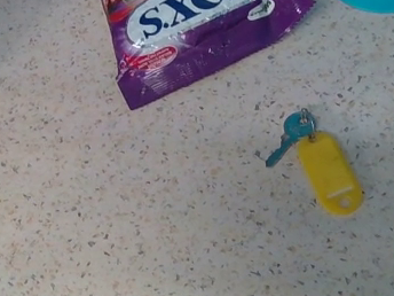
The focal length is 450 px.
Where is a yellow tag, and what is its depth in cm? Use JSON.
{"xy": [328, 168], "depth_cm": 24.1}
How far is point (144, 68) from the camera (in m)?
0.29
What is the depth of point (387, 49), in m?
0.27
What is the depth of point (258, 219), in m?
0.24
